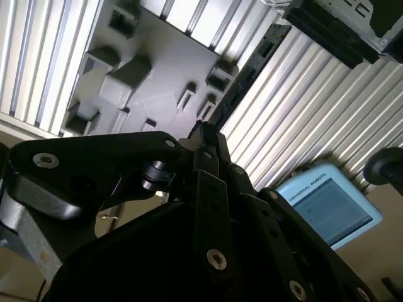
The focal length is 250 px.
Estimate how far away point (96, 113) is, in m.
0.394
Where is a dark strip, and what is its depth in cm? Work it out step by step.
Pixel: (249, 70)
Endpoints: (215, 125), (281, 25)
Size in the image = √((281 − 215)² + (125 − 25)²) = 120 px
Physical size ≈ 7.3 cm
Distance = focal length × physical size ÷ size in the image = 250 × 7.3 ÷ 120 = 15.2 cm
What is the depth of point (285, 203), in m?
0.114
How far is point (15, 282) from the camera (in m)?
1.826
